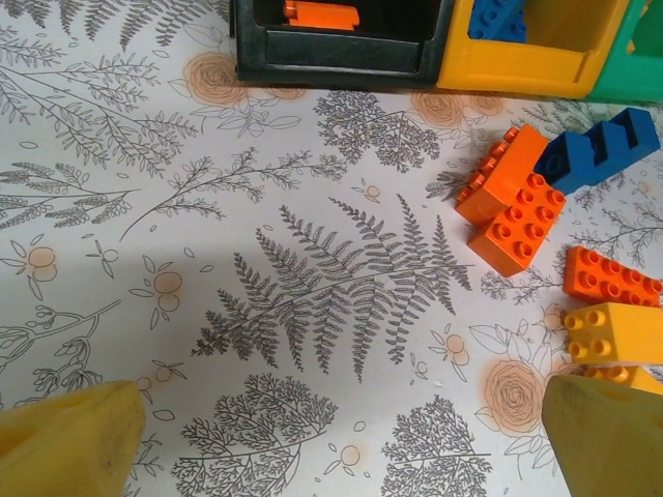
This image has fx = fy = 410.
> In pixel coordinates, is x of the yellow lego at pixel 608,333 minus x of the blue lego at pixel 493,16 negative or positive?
positive
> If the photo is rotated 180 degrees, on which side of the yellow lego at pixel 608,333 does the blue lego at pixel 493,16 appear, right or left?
right
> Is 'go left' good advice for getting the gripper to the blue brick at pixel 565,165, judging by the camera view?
no
